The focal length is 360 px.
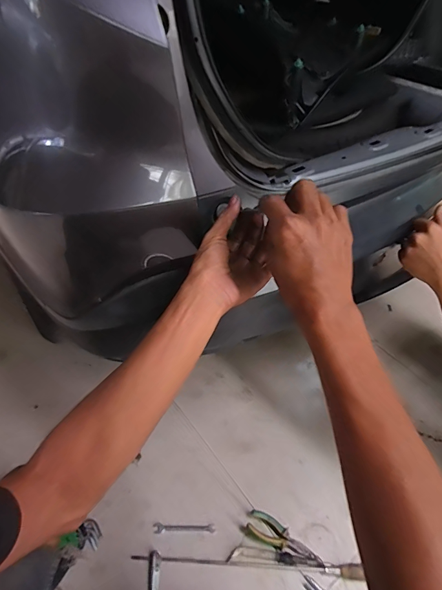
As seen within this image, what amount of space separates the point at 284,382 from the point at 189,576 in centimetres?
49.3

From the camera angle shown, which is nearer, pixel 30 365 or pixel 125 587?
pixel 125 587

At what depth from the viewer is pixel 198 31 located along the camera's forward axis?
1.231 feet

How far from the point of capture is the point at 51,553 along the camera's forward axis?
1.556ft

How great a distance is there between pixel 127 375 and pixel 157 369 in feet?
0.10

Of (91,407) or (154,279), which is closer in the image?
(91,407)

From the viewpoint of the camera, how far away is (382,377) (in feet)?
0.97

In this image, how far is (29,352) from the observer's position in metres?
1.00

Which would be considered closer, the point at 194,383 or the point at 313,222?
the point at 313,222

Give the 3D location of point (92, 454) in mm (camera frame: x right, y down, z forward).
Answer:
(-126, 156, 358)

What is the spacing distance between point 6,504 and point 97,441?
0.09m

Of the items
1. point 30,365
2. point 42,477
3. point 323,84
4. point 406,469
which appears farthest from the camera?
point 30,365

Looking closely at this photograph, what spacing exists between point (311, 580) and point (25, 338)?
90.3 centimetres

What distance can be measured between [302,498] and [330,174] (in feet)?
2.29

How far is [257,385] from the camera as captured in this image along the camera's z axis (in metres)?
1.03

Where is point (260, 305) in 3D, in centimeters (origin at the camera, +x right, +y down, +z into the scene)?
(6.0, 1.5, 55.0)

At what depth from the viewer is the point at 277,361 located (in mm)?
1036

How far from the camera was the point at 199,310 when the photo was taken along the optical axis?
38.9 cm

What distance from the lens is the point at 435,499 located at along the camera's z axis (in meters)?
0.23

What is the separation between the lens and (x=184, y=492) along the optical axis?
836 mm

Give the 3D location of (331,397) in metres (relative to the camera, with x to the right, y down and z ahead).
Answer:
(0.090, 0.084, 0.298)

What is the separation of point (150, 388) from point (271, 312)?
251 mm

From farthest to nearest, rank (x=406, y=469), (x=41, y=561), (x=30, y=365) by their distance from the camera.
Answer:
(x=30, y=365)
(x=41, y=561)
(x=406, y=469)
